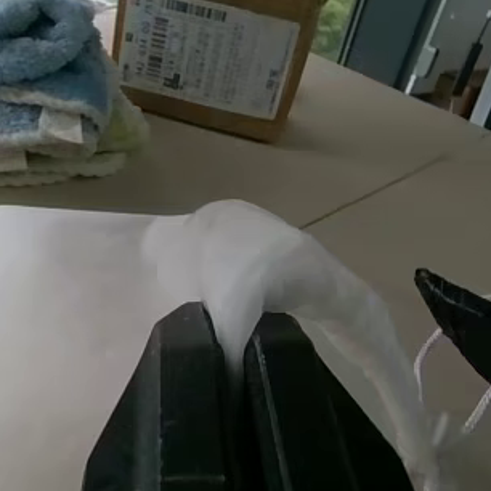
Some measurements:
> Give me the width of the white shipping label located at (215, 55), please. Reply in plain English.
69 millimetres or so.
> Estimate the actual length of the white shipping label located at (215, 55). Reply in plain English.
121 millimetres.
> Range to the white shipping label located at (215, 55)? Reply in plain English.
The camera is 451 millimetres from the white shipping label located at (215, 55).
